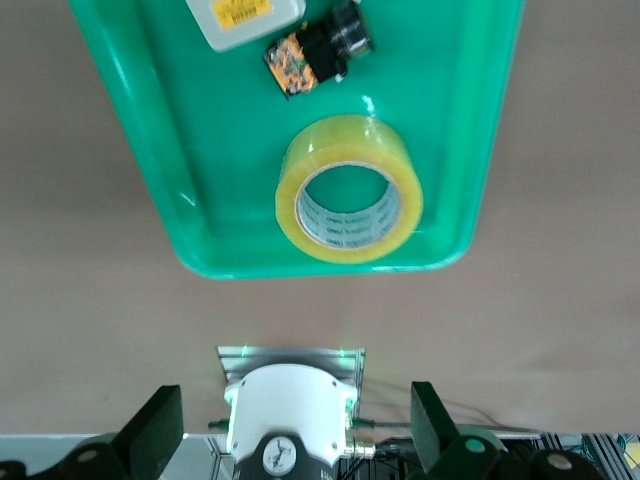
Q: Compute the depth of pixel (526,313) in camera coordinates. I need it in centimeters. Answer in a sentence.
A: The estimated depth of pixel (526,313) from the camera is 44.7 cm.
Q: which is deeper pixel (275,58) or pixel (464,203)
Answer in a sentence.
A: Comparing pixel (275,58) with pixel (464,203), the object at greater depth is pixel (464,203).
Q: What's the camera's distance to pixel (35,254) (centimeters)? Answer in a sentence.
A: The scene depth at pixel (35,254) is 39.4 cm.
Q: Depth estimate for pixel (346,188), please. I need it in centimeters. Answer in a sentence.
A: Relative to the camera, pixel (346,188) sits at a depth of 34.1 cm.
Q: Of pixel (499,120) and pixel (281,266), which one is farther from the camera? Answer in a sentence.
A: Depth comparison of pixel (281,266) and pixel (499,120): the farther is pixel (281,266).
